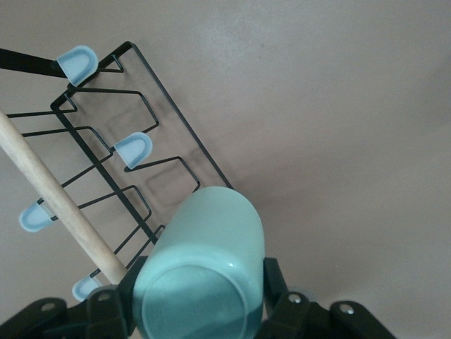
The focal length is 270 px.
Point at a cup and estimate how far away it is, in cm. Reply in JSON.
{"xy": [204, 269], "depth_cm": 11.3}
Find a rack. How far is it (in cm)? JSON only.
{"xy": [126, 141], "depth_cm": 18.9}
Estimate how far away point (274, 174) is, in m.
0.340
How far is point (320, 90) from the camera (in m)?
0.312
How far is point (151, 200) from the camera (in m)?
0.363
